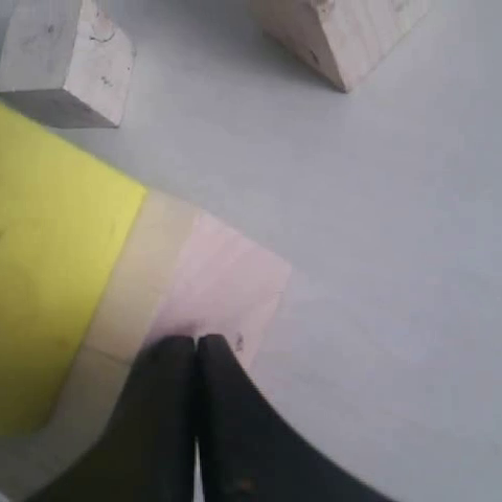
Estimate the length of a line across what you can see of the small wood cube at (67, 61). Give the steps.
Physical size ~ 5.4 cm
Endpoints: (3, 49), (130, 74)
Size in pixels = sqrt((130 - 3)**2 + (74 - 49)**2) = 129 px
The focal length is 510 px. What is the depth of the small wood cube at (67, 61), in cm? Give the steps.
Depth = focal length * physical size / size in pixels = 510 * 5.4 / 129 = 21.3 cm
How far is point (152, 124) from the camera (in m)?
0.227
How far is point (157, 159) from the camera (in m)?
0.221
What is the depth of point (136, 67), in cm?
23.7
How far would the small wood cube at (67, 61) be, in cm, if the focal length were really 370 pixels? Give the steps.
Depth = focal length * physical size / size in pixels = 370 * 5.4 / 129 = 15.5 cm
